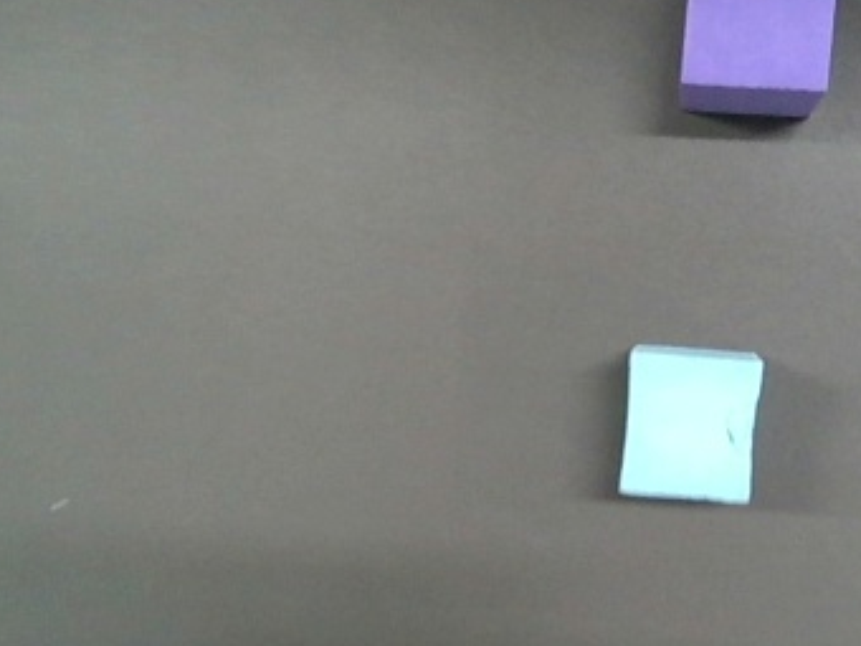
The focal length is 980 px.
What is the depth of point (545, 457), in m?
0.495
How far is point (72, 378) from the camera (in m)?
0.520
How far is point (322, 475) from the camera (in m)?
0.509
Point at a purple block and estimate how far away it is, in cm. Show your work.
Location: (760, 3)
Opposite edges: (687, 21), (833, 31)
Apparent size = √((833 − 687)² + (31 − 21)²) = 146 px
Real size ≈ 6.0 cm
Distance = focal length × real size / apparent size = 980 × 6.0 / 146 = 40.3 cm
